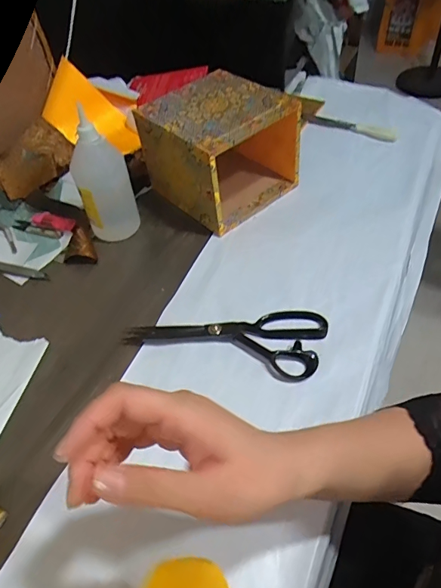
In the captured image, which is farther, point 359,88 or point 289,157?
point 359,88

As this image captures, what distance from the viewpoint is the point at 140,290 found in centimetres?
59.9

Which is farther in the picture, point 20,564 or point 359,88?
point 359,88

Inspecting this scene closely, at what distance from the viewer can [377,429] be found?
34.2 cm

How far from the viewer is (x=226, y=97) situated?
0.642 m

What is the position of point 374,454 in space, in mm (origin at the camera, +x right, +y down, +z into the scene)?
(114, 119, 321)

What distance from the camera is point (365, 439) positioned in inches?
12.93

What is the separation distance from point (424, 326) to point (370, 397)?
958 mm

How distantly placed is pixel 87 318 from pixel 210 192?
0.238 m

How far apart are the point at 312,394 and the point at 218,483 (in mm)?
263

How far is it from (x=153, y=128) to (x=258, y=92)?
0.164m

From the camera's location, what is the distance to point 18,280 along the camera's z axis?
63.5 cm

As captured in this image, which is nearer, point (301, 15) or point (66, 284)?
point (66, 284)

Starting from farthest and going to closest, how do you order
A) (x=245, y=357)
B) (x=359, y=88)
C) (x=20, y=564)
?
(x=359, y=88) → (x=245, y=357) → (x=20, y=564)

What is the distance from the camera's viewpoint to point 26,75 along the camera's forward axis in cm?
80.7

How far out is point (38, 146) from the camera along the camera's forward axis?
0.795m

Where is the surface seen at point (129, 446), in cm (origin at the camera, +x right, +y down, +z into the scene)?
(-6.0, 10.0, 28.5)

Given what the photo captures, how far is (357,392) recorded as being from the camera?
1.603 ft

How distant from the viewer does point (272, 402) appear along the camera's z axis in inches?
19.13

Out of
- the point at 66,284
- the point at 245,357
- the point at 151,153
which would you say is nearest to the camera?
the point at 245,357

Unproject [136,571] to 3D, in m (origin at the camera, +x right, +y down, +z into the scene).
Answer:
(-0.074, 0.243, 0.380)

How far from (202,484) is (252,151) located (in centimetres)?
59.6

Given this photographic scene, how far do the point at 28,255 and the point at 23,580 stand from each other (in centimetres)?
43.7
